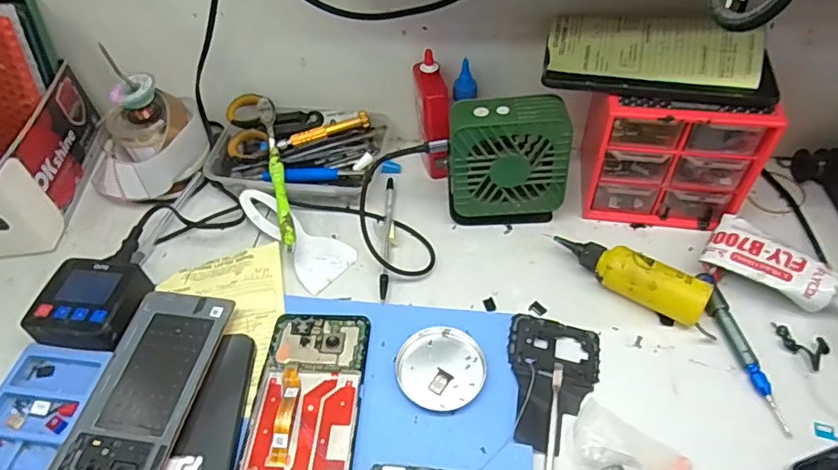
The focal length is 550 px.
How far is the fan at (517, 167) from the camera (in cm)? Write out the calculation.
Edges: (509, 97), (509, 224)
Physical size ≈ 10.9 cm
Size in pixels = 224 − 97 = 127 px
Depth = focal length × physical size / size in pixels = 550 × 10.9 / 127 = 47.2 cm
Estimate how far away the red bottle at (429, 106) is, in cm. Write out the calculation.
Edges: (426, 48), (441, 179)
Physical size ≈ 12.3 cm
Size in pixels = √((441 − 426)² + (179 − 48)²) = 132 px
Depth = focal length × physical size / size in pixels = 550 × 12.3 / 132 = 51.2 cm
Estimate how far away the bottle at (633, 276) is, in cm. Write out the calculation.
Edges: (553, 237), (704, 309)
Physical size ≈ 13.4 cm
Size in pixels = √((704 − 553)² + (309 − 237)²) = 167 px
Depth = focal length × physical size / size in pixels = 550 × 13.4 / 167 = 44.1 cm
